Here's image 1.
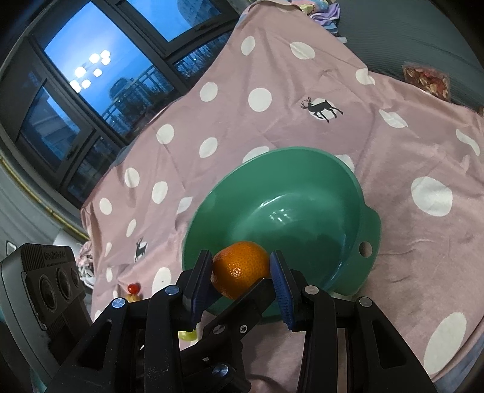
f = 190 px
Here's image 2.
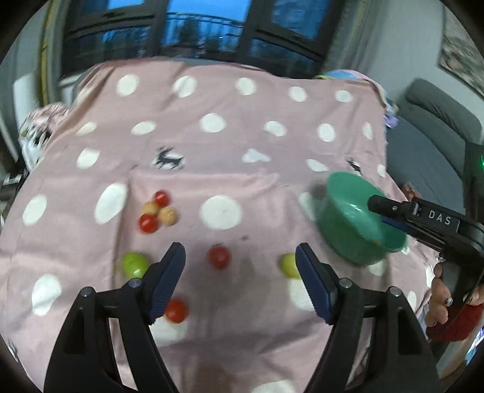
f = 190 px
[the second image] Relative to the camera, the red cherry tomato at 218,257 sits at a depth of 223 mm.
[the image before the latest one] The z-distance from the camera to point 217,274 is 119 mm.
